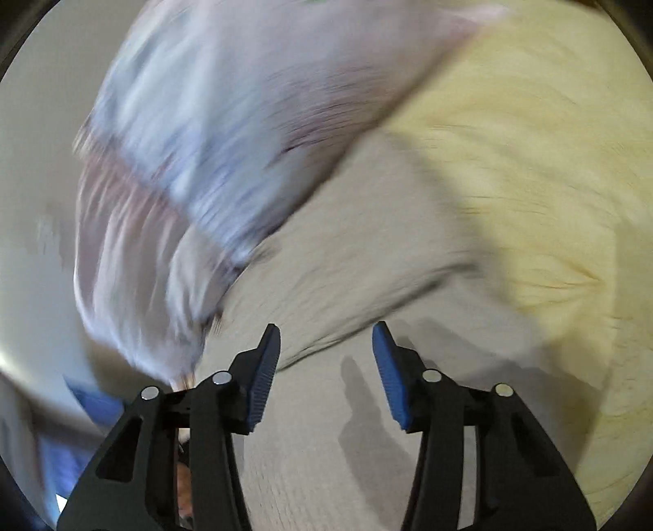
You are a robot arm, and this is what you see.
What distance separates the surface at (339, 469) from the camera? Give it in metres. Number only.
0.116

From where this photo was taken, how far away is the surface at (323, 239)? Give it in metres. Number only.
0.200

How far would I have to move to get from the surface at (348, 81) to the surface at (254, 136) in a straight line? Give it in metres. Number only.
0.094

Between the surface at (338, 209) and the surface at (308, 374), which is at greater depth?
surface at (338, 209)

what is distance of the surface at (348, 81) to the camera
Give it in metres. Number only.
0.161

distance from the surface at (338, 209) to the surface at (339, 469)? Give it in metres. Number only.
0.186

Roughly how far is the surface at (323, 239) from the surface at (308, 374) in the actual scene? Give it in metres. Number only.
0.105

